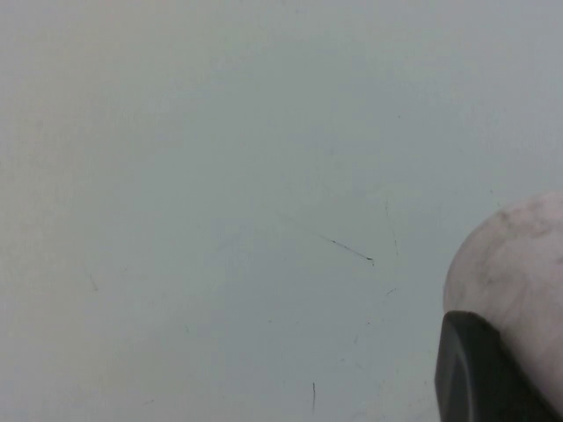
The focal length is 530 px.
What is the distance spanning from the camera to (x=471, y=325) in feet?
0.344

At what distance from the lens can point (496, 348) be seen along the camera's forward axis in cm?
9.6

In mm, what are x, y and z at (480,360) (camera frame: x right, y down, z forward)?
(34, 25, 92)

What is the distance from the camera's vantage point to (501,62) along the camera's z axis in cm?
29.0

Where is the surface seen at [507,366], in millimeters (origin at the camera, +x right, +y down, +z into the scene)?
(37, 25, 90)

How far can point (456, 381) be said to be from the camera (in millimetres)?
102

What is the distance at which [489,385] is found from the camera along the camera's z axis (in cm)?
8.5

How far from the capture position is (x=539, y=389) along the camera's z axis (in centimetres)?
9.1

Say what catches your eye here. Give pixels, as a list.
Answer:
- cup (519, 256)

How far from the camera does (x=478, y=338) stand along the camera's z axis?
9.9cm

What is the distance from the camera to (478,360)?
0.303 feet
